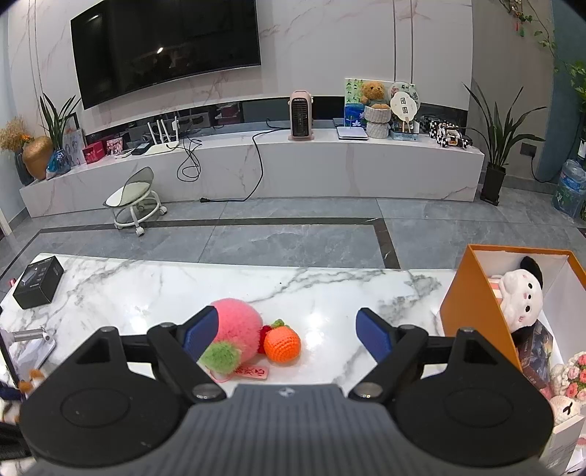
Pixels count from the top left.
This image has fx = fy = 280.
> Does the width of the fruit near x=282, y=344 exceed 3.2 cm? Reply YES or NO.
YES
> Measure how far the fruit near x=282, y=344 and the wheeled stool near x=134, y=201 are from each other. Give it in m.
approximately 1.243 m
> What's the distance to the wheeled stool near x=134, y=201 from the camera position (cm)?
approximately 120.8 cm
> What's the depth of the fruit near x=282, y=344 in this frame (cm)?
approximately 28.6 cm
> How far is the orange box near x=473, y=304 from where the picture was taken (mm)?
approximately 245 mm
